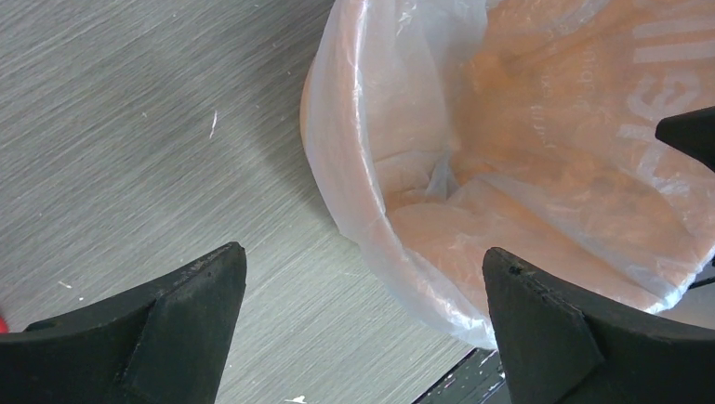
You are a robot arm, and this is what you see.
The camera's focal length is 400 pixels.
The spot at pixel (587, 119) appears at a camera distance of 29.3 cm.
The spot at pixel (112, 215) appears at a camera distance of 35.3 cm.
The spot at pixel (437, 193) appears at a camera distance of 40.3 cm.
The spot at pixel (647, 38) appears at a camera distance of 24.7 cm.
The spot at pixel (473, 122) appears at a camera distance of 38.6 cm.
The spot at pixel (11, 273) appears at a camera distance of 33.9 cm.
